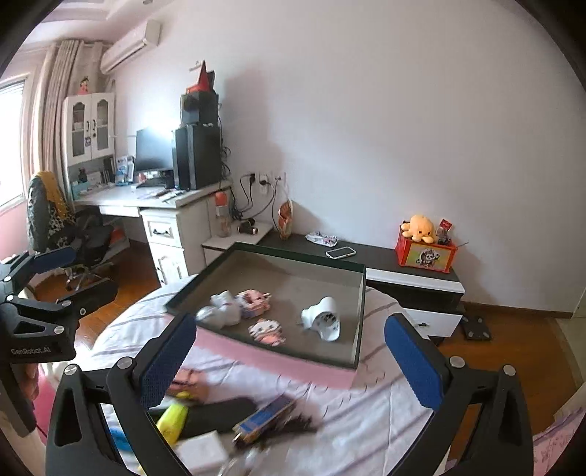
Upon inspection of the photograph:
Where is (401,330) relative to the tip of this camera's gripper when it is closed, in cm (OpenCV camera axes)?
(4.9, -0.2, -4.3)

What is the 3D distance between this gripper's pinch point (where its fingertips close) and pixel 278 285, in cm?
31.2

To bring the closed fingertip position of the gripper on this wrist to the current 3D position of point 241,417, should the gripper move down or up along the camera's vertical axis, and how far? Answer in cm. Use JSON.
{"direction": "down", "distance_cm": 15.2}

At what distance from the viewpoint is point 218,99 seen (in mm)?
1110

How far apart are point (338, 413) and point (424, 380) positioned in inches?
8.19

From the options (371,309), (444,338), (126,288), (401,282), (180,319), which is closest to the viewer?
(180,319)

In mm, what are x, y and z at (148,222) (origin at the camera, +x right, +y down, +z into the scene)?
(-767, -159, 1065)

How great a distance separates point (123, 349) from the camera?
262 millimetres

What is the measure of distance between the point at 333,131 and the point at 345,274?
1003mm

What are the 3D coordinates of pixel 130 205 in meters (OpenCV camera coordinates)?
(-0.912, -0.263, 1.057)

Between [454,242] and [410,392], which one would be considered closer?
[410,392]

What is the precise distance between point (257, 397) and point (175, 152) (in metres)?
1.24

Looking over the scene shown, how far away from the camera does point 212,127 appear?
1.14m

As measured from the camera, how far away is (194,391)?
220 millimetres

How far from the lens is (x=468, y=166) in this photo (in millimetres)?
938

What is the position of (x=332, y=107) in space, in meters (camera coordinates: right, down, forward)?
(0.244, -0.799, 1.063)

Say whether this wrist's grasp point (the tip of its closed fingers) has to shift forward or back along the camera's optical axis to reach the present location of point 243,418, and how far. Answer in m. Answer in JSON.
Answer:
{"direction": "forward", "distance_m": 0.071}

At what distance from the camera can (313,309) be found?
13.02 inches

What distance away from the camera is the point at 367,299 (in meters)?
0.40

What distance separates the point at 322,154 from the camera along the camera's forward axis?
119.8 cm

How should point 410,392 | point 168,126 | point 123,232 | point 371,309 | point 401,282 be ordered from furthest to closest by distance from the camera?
point 123,232 > point 168,126 > point 401,282 > point 371,309 > point 410,392

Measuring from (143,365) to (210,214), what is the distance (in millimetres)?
1279

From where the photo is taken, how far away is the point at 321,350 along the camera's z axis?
0.986 feet

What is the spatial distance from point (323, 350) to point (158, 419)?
243 millimetres

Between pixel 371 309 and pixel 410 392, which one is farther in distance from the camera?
pixel 371 309

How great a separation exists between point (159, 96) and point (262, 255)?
5.891ft
